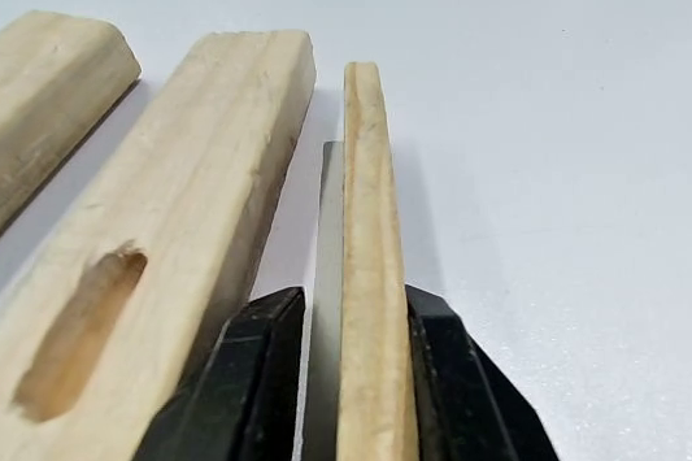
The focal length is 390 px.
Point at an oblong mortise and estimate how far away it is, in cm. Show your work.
Location: (51, 387)
Endpoints: (32, 419), (129, 246)
Apparent size = √((129 − 32)² + (419 − 246)²) = 198 px
Physical size ≈ 3.7 cm
Depth = focal length × physical size / apparent size = 390 × 3.7 / 198 = 7.3 cm
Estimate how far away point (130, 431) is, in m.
0.06
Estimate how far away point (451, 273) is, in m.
0.10
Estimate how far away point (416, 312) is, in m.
0.07
